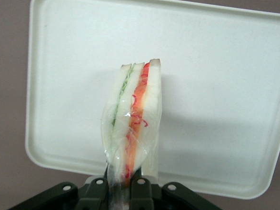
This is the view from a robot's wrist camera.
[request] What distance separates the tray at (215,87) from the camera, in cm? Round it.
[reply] Approx. 27 centimetres.
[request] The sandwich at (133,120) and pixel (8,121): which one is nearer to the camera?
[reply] The sandwich at (133,120).
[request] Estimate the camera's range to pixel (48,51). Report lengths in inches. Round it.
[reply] Approx. 11 inches.
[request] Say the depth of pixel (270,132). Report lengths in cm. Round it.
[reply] Approx. 27 centimetres.
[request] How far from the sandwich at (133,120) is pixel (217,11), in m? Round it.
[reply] Approx. 0.21 metres.
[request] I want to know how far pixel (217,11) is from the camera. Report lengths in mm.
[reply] Approx. 253 millimetres.
